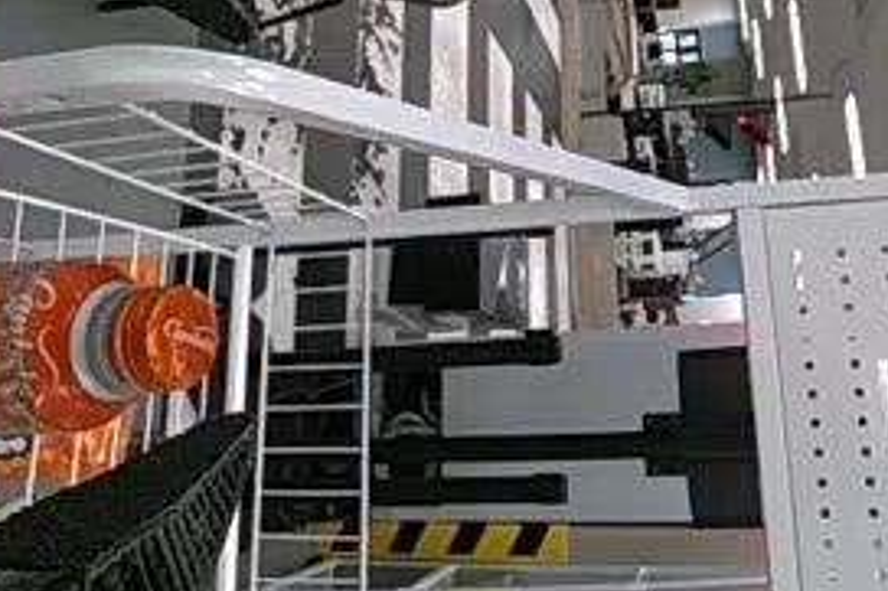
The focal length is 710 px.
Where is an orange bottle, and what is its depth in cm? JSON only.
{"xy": [73, 337], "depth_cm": 24.1}
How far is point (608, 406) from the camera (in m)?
1.960
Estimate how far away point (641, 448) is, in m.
1.266
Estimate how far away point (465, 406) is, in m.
2.102
